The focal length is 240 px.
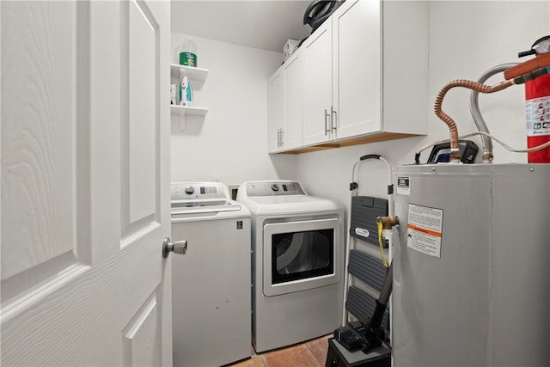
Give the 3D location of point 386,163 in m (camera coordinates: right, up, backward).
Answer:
(0.75, 0.13, -1.60)

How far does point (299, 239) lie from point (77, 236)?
1564mm

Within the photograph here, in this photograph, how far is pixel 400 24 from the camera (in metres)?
1.27

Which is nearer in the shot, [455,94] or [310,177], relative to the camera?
[455,94]

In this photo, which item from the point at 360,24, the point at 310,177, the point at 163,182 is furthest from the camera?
the point at 310,177

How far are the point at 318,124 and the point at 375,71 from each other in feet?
1.87

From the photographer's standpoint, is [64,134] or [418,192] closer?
[64,134]

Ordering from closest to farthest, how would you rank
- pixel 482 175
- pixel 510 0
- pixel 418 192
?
pixel 482 175 < pixel 418 192 < pixel 510 0

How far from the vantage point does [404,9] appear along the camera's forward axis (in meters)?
1.28

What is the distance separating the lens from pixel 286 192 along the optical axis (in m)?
2.45

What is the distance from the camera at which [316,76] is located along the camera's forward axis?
1.79 metres

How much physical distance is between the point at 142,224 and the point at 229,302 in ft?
3.91

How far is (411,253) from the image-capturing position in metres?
0.72

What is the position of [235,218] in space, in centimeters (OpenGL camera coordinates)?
(-28, -25, -165)

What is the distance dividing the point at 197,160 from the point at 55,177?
6.89 ft

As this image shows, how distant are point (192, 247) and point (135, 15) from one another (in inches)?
50.3

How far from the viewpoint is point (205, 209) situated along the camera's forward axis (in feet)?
5.40

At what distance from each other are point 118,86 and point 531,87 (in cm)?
120

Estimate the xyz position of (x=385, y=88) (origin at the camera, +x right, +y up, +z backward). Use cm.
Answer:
(58, 50, -125)

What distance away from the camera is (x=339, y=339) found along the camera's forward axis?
129 centimetres

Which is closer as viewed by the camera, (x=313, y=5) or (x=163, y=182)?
(x=163, y=182)

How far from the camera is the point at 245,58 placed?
255 centimetres

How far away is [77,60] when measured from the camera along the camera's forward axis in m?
0.41
